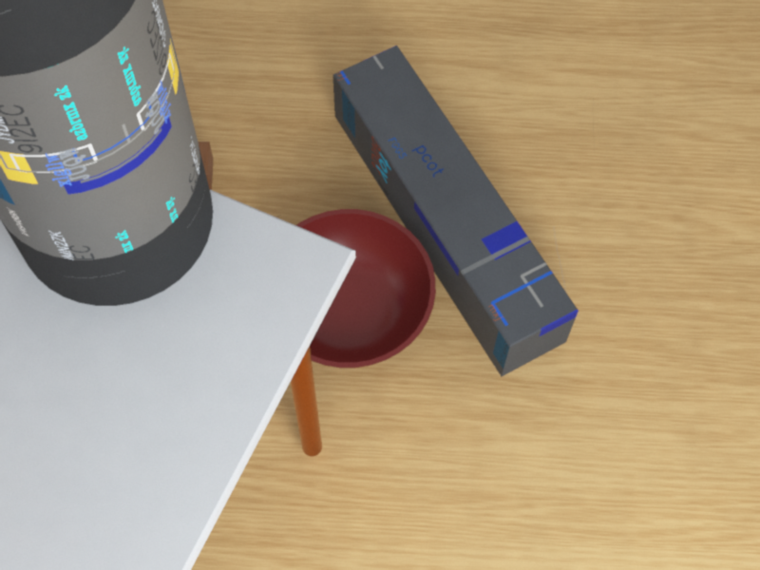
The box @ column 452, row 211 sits 0.656 m from the camera.
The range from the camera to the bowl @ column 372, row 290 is 0.682 m.
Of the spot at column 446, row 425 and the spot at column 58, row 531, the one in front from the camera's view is the spot at column 58, row 531.
